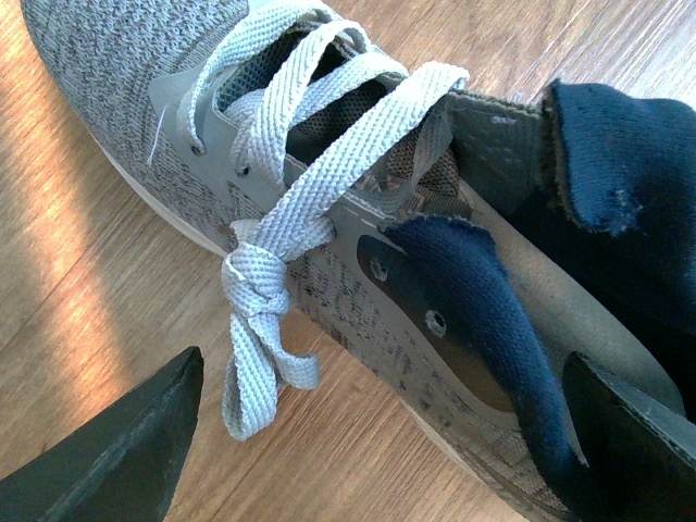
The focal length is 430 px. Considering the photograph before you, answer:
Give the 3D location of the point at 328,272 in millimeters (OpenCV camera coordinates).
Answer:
(-5, 2, 103)

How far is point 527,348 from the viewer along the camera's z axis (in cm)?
7.0

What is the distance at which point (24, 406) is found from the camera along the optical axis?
17.6cm

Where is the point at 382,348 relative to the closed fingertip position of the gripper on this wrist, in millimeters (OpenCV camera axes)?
(0, -3, 3)

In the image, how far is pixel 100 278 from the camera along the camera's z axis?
17.9cm

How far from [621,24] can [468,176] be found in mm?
170

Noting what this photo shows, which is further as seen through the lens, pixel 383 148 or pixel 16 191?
pixel 16 191

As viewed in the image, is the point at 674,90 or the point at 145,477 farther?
the point at 674,90

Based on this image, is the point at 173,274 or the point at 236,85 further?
the point at 173,274

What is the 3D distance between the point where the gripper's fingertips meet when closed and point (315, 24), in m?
0.08

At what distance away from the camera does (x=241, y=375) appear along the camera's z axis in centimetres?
9.3

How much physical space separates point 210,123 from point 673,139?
92 mm

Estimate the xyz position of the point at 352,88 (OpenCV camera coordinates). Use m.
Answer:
(0.001, -0.039, 0.095)

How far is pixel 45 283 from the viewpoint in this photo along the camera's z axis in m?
0.18

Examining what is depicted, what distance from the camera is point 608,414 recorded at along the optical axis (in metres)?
0.08

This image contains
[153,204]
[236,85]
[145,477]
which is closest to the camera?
[145,477]

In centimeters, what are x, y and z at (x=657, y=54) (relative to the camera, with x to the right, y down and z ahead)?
(14.2, -9.7, 19.7)

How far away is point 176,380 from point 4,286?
0.14m

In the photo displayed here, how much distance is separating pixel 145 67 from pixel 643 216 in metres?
0.12

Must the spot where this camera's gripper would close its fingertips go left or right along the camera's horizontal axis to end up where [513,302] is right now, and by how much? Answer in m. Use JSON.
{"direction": "right", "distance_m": 0.020}

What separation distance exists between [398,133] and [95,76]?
10.0 centimetres

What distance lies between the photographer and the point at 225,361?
0.18 metres

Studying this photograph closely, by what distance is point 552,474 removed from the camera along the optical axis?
0.07 m

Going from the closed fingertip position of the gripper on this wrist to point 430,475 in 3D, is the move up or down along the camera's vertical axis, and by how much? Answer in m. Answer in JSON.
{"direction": "down", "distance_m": 0.067}

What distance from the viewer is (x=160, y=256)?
0.593 ft

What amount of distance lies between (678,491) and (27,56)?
0.25m

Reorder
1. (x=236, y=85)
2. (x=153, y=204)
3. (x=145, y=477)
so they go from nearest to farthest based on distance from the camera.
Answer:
(x=145, y=477), (x=236, y=85), (x=153, y=204)
